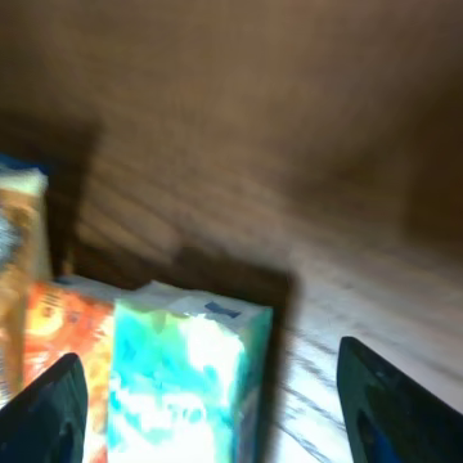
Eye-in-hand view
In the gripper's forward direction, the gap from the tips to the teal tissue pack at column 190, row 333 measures 4 cm.
